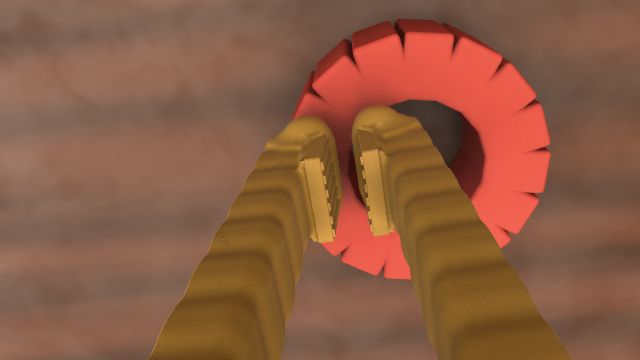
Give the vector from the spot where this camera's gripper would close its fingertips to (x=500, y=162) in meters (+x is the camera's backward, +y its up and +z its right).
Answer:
(-0.007, 0.001, 0.064)

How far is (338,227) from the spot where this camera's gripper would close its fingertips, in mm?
35

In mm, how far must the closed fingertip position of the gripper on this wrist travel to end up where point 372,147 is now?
38

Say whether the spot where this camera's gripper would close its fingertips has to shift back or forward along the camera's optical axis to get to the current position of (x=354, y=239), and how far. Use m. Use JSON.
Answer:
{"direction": "forward", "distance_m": 0.023}

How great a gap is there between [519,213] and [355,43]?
0.10 metres

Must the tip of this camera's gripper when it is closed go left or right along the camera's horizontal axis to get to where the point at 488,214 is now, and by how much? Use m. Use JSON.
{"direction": "right", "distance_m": 0.061}

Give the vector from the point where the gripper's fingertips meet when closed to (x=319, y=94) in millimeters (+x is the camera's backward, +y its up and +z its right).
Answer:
(0, 28, -11)

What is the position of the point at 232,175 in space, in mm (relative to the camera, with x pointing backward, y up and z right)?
(-301, 2, -45)

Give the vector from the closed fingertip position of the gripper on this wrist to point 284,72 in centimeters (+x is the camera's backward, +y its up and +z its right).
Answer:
(-4.7, 4.5, -2.8)

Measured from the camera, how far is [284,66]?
0.28 m

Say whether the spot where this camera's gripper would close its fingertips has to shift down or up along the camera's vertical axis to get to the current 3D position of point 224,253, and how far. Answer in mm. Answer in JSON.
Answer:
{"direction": "down", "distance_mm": 25}

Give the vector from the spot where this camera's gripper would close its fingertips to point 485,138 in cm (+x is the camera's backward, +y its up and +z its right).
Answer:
(-0.3, 1.0, 5.7)

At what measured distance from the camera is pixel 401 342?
0.34 meters

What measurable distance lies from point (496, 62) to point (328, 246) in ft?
0.34

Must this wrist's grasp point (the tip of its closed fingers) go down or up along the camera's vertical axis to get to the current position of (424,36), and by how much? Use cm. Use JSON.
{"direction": "up", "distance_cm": 4.9}

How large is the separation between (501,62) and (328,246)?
106mm

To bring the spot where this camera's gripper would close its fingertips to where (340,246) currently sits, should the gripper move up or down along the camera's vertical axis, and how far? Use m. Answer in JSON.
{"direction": "down", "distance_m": 0.036}

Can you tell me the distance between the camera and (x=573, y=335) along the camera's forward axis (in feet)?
1.08

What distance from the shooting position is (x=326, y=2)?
268mm

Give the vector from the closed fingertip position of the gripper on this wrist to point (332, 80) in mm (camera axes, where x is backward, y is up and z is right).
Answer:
(3, 33, -6)
